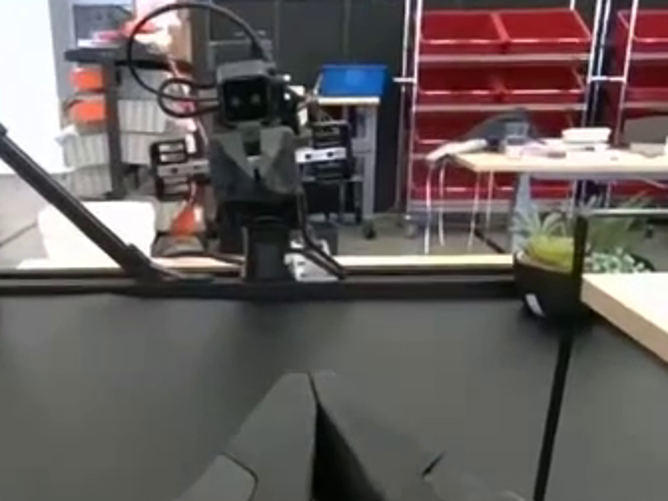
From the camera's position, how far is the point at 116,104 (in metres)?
2.65

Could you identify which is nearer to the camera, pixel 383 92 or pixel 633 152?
pixel 633 152

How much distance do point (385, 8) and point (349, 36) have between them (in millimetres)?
295

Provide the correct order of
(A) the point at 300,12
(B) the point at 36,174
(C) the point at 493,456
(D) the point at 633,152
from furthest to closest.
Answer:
(A) the point at 300,12 → (D) the point at 633,152 → (B) the point at 36,174 → (C) the point at 493,456

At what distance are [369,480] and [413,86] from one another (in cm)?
457.8

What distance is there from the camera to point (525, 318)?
72.0 centimetres

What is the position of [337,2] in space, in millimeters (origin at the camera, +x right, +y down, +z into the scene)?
(6, -1660, 4478)

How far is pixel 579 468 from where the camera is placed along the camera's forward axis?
0.44 meters

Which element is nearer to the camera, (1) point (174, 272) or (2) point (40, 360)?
(2) point (40, 360)

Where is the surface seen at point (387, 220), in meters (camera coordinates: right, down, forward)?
(0.366, -0.210, 4.793)

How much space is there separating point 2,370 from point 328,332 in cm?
31.5

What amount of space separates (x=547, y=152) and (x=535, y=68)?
1.95 m

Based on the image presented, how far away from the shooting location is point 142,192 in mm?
2871

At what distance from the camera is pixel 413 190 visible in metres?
4.66

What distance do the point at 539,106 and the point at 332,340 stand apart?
13.999 feet

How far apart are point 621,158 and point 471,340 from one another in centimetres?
238.0

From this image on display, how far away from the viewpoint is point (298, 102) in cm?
63.2

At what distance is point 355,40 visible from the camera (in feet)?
14.81

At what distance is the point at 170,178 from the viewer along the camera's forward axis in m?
0.59

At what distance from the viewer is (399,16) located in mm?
4514

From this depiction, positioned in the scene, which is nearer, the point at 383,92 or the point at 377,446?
the point at 377,446

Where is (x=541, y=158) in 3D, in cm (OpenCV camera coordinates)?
(81.7, -36.4, 275.5)

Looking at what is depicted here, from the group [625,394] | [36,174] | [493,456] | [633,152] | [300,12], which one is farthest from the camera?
[300,12]
